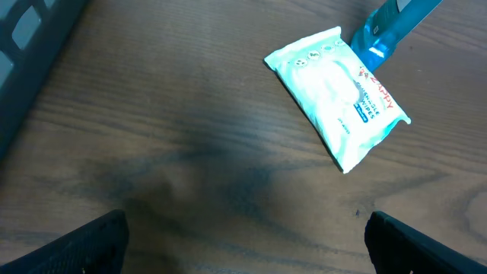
Query: Distance, please: fingertips to the bottle. [centimetres]
Result: Looks like 22.8 centimetres.
